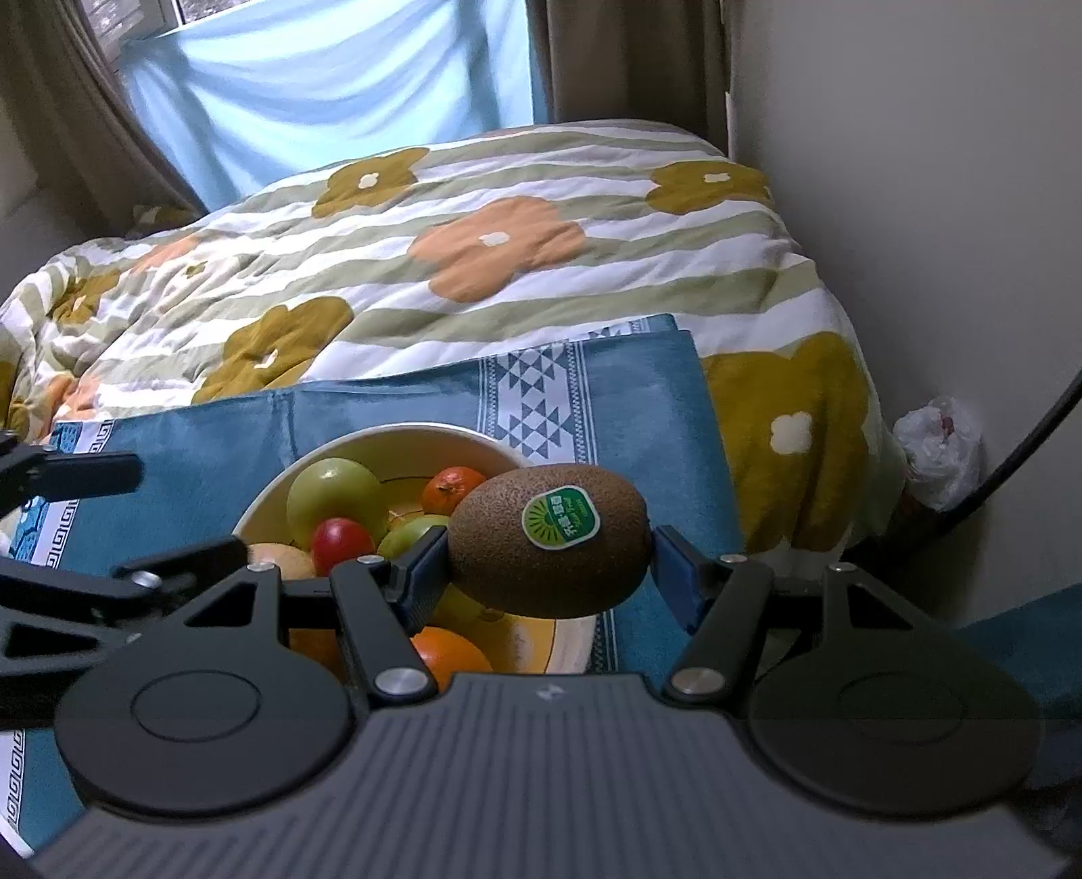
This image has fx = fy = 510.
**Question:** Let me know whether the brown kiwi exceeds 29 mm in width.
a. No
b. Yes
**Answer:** b. Yes

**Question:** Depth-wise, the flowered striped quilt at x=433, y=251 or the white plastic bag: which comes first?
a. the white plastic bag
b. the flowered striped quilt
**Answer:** a. the white plastic bag

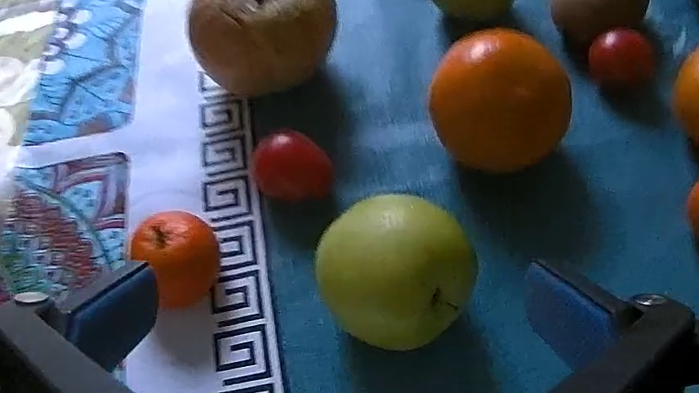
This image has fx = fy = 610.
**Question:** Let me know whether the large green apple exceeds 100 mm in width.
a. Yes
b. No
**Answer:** b. No

